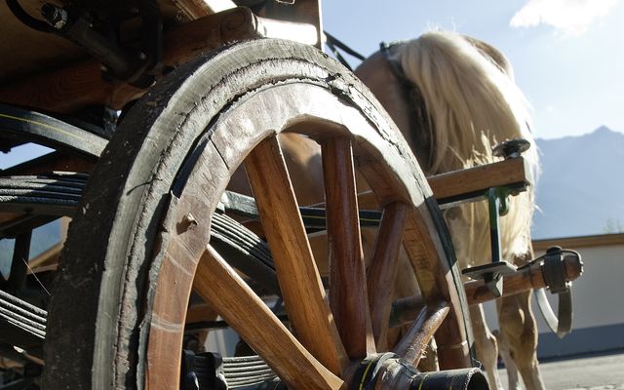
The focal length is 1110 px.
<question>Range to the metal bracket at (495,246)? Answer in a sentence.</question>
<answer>From where the picture was taken, the metal bracket at (495,246) is about 2.38 m away.</answer>
